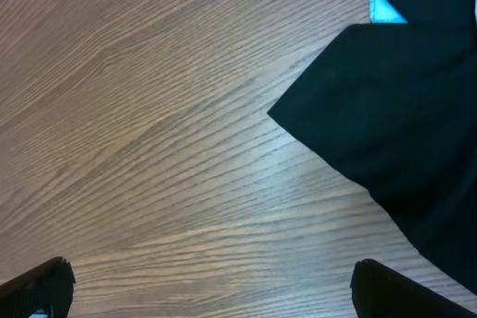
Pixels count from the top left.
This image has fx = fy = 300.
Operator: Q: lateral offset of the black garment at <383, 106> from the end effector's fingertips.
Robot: 127 mm to the right.
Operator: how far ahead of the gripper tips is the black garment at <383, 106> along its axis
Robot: Approx. 148 mm.
